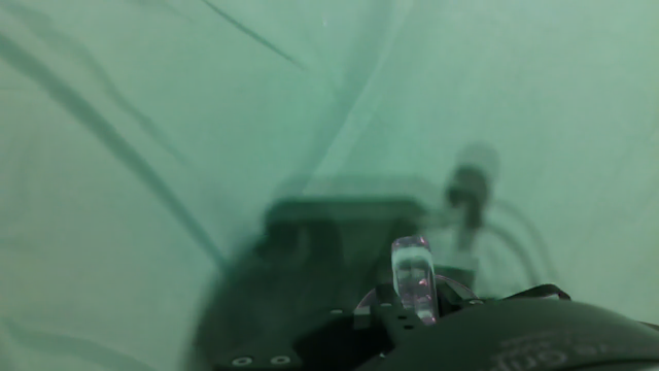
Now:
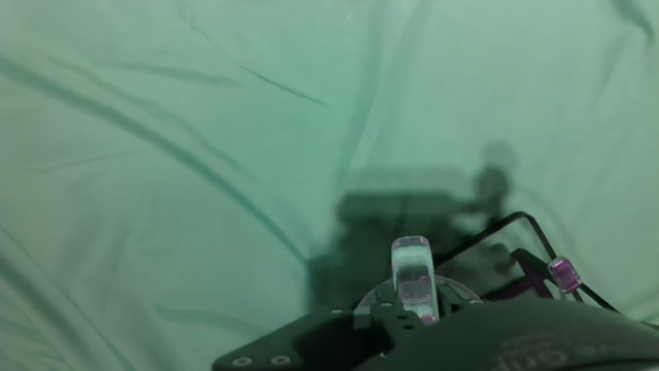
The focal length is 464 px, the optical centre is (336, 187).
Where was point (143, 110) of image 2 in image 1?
[26, 27]
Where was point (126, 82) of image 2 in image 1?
out of view
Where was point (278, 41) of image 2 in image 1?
out of view
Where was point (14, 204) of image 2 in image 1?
out of view
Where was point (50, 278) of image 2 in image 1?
out of view
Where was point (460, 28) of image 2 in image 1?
out of view
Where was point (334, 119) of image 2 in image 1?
[311, 89]
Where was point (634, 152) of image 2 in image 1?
out of view
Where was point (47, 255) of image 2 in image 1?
out of view
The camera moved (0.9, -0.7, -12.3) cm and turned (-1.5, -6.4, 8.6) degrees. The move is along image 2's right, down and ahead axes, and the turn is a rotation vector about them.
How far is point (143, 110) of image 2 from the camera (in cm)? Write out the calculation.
In image 1: (26, 27)
Lens distortion: small
Without the rotation = (26, 27) rotated by (1.5, 6.4, -8.6) degrees = (74, 66)
Shift in x = 74 - 143 = -69 px
Pixels from centre = 74 - 336 = -262 px
Depth = (focal length * move right - pixels from centre * move ahead) / shift = (464 * 0.9 - (-262) * (-12.3)) / (-69) = (417.6 - 3222.6) / (-69) = -2805 / (-69) = 40.7 cm
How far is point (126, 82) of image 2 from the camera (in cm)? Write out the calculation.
In image 1: out of view, so can't triangulate
Depth ≈ 39.9 cm
